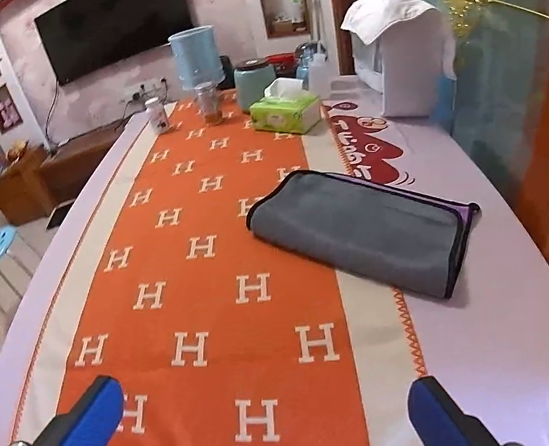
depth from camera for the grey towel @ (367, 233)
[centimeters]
45.5 cm

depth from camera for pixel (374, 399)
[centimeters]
29.1 cm

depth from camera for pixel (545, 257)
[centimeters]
39.2 cm

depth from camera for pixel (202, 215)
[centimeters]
56.2 cm

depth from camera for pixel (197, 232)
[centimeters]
53.0 cm

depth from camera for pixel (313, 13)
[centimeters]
185.1 cm

